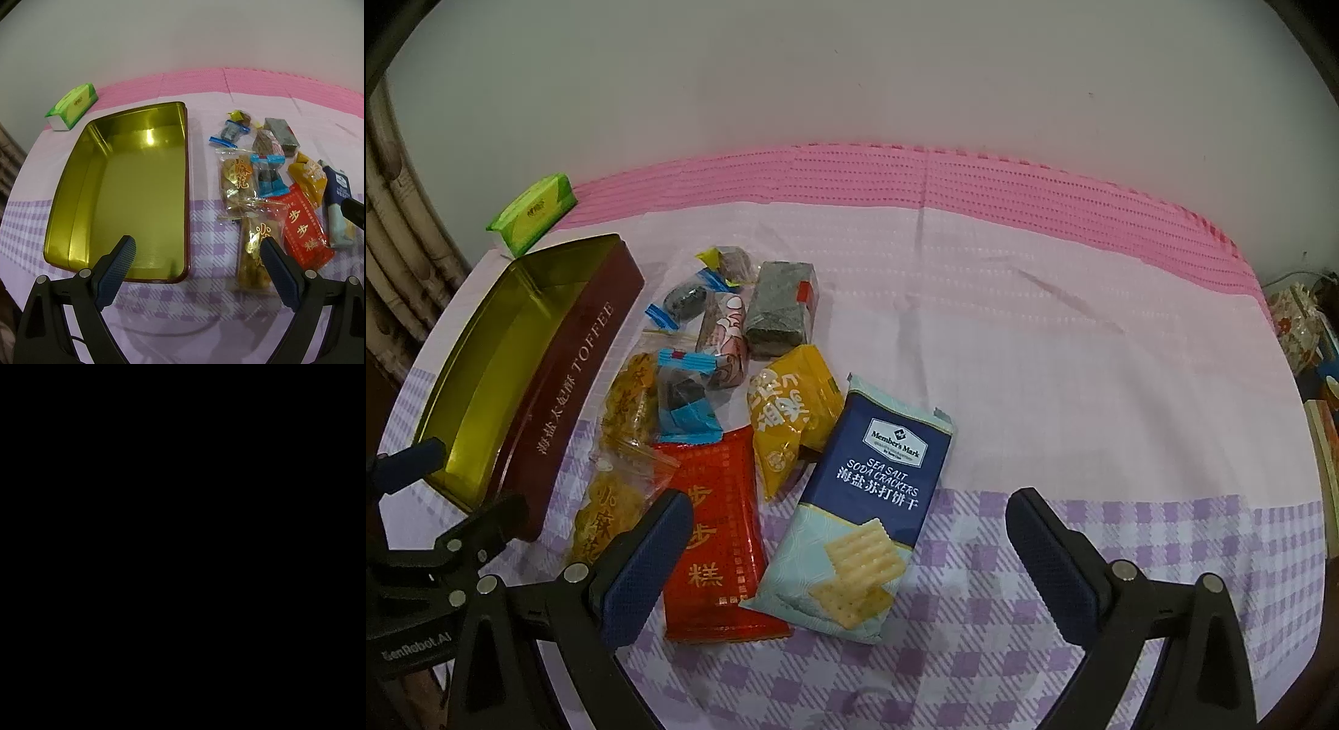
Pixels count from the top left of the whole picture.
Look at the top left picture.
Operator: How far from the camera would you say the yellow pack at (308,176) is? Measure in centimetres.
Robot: About 16.5 cm.
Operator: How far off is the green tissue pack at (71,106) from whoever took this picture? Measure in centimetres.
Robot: About 33.8 cm.
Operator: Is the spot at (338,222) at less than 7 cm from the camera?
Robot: No.
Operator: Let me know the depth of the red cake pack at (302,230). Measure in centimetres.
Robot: About 15.0 cm.
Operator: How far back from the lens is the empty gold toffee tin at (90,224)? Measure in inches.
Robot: About 8.2 in.
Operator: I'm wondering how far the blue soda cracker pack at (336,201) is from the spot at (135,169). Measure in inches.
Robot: About 10.8 in.
